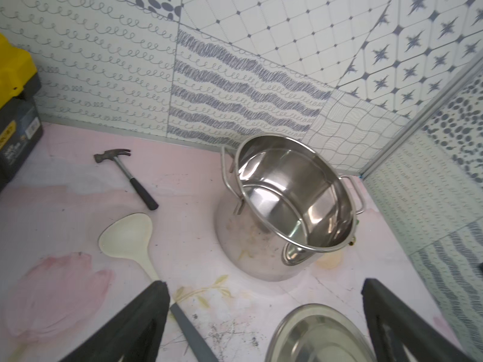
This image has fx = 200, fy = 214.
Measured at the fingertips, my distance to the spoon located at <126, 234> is 14.6 in.
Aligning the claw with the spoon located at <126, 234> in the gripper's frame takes 9.8 in to the left and 6.5 in down.
